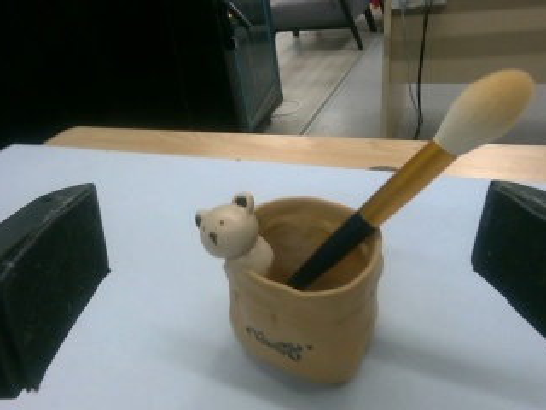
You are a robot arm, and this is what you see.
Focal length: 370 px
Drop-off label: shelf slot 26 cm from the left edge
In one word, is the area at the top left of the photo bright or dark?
Dark
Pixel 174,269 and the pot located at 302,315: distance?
15.5 centimeters.
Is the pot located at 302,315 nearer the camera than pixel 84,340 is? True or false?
True.
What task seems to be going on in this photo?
Placing or picking up a brush
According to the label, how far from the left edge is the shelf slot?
The label says the shelf slot is 26 cm from the left edge.
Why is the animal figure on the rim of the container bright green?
The animal figure isn't green; it is a cream or whitish color with dark ears.
